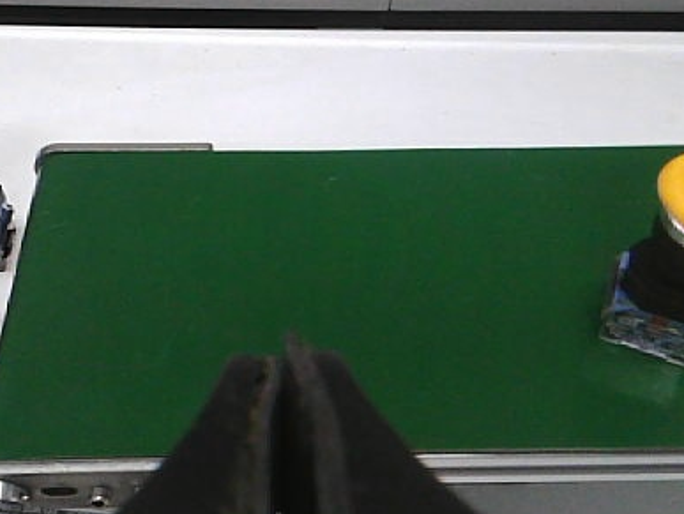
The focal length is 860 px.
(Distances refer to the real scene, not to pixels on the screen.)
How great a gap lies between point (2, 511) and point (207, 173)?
0.538ft

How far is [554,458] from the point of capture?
0.305 meters

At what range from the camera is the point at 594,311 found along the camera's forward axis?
1.125 ft

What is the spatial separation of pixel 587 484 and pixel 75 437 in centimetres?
17.8

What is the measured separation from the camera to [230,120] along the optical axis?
50.0cm

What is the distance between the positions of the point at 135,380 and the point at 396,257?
0.115 m

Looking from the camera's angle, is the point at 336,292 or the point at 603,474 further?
the point at 336,292

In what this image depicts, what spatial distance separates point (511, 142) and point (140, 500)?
0.453 metres

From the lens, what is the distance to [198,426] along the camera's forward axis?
91mm

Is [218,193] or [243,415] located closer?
[243,415]

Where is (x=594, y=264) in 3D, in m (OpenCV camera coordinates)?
(0.101, 0.002, 0.359)

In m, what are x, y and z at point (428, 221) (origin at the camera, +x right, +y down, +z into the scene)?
(0.036, -0.015, 0.369)

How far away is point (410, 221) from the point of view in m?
0.368

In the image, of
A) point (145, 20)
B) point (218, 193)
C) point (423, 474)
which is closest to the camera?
point (423, 474)

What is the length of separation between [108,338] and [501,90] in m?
0.310

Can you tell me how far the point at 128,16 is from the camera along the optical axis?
0.554 metres

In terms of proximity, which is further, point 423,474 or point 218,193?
point 218,193

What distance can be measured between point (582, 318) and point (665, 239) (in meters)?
0.047

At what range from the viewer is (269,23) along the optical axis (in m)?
0.567

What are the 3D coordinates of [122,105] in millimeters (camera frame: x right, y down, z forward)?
(-130, -90, 502)

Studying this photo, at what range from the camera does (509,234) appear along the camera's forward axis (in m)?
0.367

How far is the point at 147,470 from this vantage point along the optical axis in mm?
288

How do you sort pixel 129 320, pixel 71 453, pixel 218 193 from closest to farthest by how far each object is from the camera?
pixel 71 453
pixel 129 320
pixel 218 193
